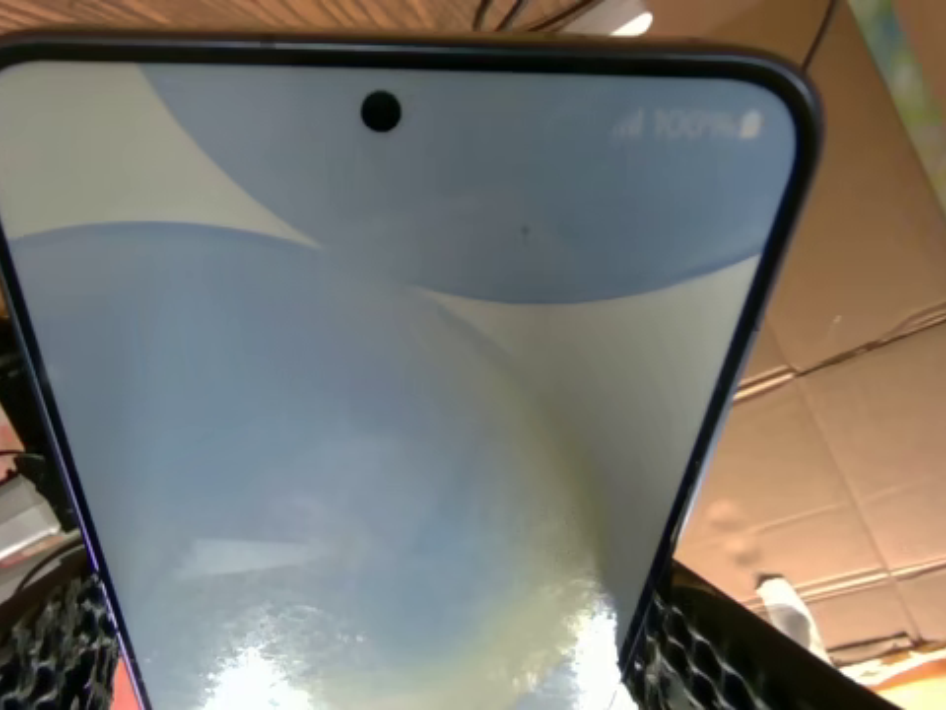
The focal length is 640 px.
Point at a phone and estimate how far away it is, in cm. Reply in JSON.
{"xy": [389, 257], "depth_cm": 6.1}
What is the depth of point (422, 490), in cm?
7.6
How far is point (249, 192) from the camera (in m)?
0.059
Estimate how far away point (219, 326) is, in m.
0.066
